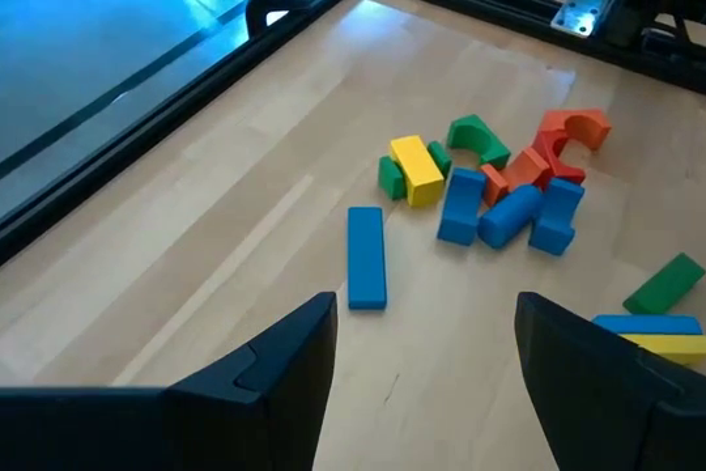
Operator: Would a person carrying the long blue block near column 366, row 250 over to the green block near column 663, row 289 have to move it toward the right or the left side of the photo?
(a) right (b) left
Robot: (a)
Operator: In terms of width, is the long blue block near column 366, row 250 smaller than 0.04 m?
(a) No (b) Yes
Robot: (b)
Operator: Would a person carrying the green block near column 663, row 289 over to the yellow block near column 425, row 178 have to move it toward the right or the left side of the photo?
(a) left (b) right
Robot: (a)
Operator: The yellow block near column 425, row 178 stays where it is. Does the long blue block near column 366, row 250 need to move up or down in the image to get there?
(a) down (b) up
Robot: (b)
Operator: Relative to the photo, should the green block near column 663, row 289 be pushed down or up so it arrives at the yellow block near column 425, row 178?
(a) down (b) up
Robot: (b)
